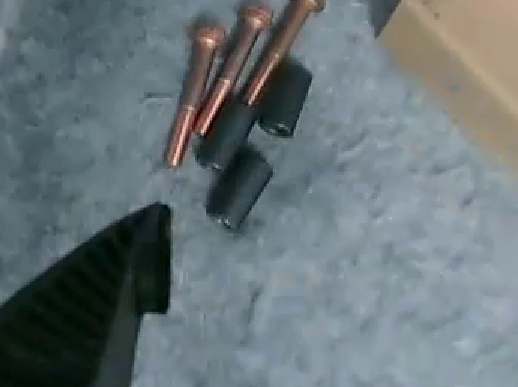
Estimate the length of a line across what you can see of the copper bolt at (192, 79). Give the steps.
Actual size ≈ 7.1 cm
Endpoints: (165, 162), (211, 26)
Size in the image = √((211 - 165)² + (162 - 26)²) = 144 px
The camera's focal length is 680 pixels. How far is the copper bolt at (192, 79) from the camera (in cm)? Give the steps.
Distance from the camera = focal length × actual size / size in the image = 680 × 7.1 / 144 = 33.5 cm
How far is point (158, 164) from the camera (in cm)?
32.5
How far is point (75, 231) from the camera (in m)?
0.312
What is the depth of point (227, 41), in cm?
34.7
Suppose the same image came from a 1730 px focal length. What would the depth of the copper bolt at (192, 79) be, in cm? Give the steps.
Distance from the camera = focal length × actual size / size in the image = 1730 × 7.1 / 144 = 85.3 cm
